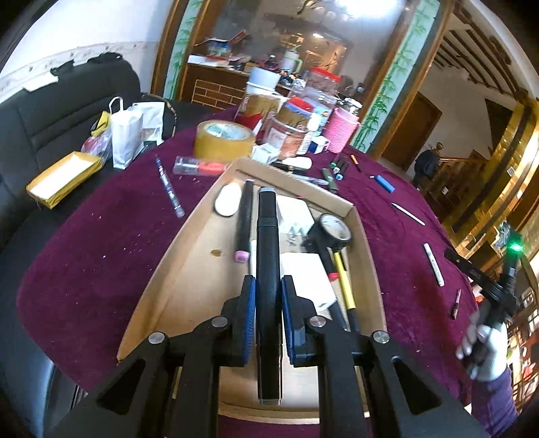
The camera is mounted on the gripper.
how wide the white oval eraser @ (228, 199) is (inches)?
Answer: Approx. 1.1 in
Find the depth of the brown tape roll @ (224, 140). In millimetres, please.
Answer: Approx. 304 mm
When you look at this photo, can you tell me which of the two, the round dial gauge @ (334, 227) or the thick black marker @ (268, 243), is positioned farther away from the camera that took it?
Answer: The round dial gauge
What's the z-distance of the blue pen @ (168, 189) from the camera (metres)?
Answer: Approx. 0.246 m
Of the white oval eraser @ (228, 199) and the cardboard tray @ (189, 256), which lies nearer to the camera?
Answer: The cardboard tray
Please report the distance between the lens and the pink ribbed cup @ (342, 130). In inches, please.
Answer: Approx. 21.3 in
